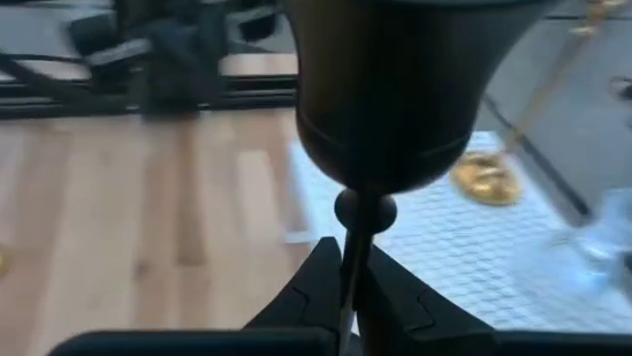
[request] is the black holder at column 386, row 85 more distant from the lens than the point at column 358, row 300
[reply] No
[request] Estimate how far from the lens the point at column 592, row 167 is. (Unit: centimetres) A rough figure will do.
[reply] Approx. 192 cm
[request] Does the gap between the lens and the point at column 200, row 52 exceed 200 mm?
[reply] Yes
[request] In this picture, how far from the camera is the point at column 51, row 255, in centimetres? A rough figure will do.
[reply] Approx. 41 cm
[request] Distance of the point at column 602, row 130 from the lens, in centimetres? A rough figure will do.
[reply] Approx. 216 cm
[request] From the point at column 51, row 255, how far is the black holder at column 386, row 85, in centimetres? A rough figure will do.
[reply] Approx. 47 cm
